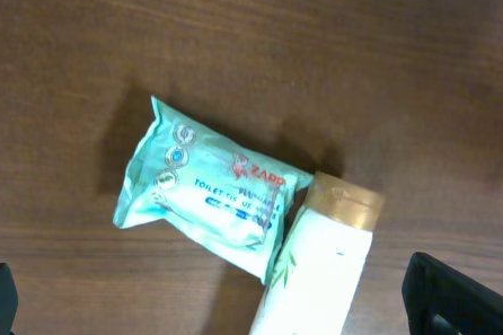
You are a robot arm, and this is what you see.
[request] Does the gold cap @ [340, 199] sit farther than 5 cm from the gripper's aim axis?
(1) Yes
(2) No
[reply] 1
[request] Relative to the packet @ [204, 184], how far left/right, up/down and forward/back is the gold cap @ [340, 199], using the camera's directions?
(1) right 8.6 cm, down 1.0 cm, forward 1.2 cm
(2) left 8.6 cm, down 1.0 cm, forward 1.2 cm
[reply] 1
